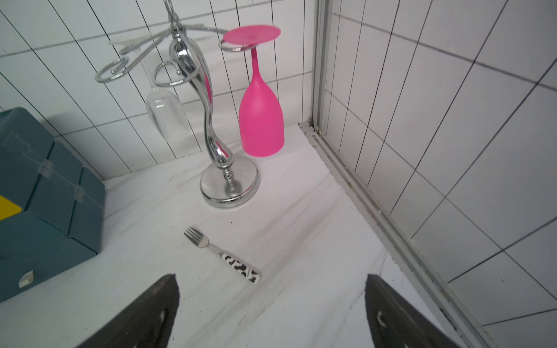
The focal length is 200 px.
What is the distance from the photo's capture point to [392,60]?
1.149 ft

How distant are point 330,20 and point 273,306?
561mm

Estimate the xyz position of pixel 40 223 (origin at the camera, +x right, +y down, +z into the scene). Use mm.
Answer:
(-366, 73, 308)

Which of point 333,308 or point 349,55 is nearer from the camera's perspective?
point 333,308

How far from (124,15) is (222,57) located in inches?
7.75

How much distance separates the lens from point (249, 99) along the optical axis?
30.9cm

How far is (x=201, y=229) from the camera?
413mm

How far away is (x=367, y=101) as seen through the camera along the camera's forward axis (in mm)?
427

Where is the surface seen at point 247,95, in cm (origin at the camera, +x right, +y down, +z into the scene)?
(-3.9, -11.8, 31.3)

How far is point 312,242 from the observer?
36.1cm

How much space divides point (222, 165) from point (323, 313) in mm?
317

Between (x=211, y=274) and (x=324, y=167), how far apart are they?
1.084ft

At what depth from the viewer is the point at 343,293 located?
30.1 centimetres

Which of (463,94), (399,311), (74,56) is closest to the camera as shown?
(399,311)

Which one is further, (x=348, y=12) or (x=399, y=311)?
(x=348, y=12)

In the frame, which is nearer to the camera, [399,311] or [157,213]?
[399,311]

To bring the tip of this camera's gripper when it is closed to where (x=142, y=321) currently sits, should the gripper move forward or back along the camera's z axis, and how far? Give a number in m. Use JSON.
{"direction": "back", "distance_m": 0.026}

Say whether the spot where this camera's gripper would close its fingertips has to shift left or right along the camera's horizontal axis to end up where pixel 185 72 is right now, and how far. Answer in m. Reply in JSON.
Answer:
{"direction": "left", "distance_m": 0.123}

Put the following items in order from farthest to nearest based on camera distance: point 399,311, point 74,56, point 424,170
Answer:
point 74,56, point 424,170, point 399,311

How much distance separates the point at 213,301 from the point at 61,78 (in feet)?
1.69

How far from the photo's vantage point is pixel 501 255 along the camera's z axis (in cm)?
26.9

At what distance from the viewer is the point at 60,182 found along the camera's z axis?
1.234ft

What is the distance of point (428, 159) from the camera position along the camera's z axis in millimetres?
335

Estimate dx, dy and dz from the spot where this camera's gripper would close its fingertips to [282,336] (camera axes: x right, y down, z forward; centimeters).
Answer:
(1.5, 16.3, 18.1)

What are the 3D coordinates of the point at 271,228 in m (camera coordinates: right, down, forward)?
(-0.001, 0.100, 0.391)

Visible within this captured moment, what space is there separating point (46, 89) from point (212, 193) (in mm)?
391

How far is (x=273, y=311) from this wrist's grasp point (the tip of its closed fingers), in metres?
0.25
